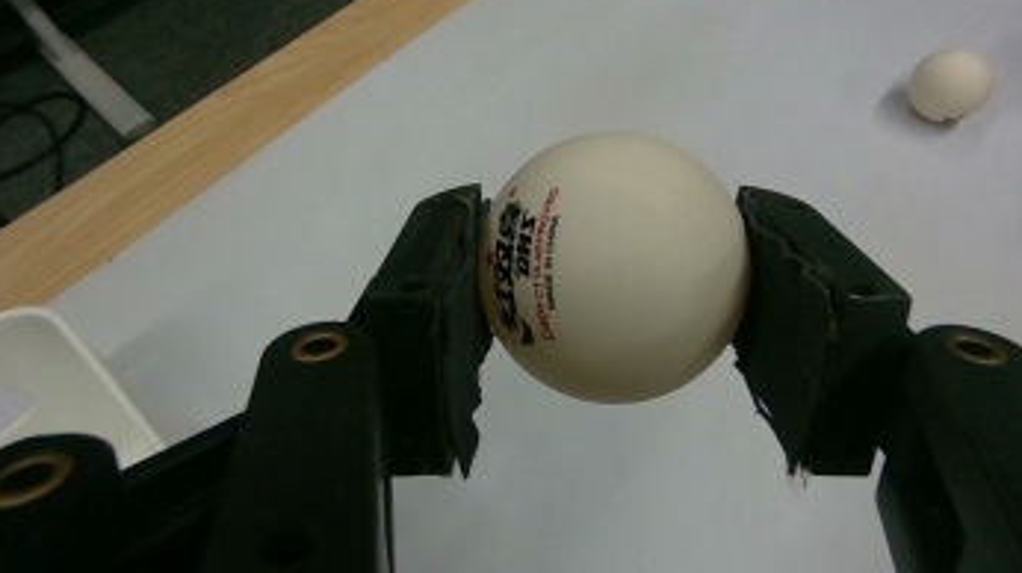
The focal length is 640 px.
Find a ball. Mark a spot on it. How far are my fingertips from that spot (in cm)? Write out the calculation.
Where the fingertips would meet: at (603, 261), depth ≈ 11.4 cm
Ball: at (952, 78), depth ≈ 33.5 cm
Ahead = object depth - fingertip depth = 33.5 - 11.4 = 22.1 cm
Right of the fingertips ≈ 20.3 cm
Down from the fingertips ≈ -8.2 cm
Straight-line distance = sqrt(ahead^2 + right^2 + down^2) = sqrt(22.1^2 + 20.3^2 + (-8.2)^2) = 31.1 cm
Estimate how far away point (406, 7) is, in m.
0.494
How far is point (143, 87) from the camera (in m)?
1.438
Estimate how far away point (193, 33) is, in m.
1.546
